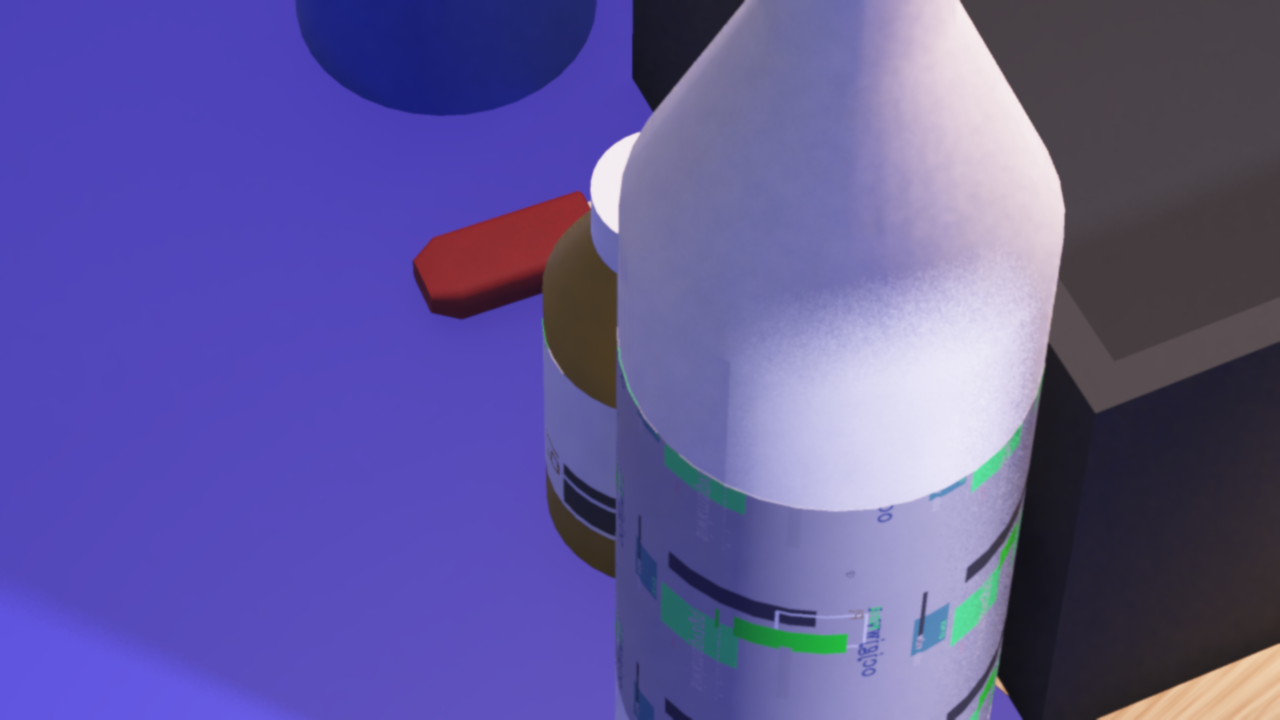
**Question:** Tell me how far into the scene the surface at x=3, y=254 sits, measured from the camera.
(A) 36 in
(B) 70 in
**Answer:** (A)

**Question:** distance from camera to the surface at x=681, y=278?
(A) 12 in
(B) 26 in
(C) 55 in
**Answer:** (B)

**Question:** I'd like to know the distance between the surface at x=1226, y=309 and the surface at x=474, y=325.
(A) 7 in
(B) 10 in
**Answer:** (A)

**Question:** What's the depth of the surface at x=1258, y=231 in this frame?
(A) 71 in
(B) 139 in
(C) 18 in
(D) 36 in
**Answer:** (D)

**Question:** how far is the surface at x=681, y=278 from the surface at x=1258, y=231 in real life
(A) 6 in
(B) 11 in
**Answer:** (B)

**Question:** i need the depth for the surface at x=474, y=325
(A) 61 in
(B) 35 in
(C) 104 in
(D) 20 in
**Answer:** (B)

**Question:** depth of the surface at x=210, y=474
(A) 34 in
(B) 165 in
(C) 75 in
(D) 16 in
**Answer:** (A)

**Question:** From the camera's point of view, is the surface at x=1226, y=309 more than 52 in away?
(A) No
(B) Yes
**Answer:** (A)

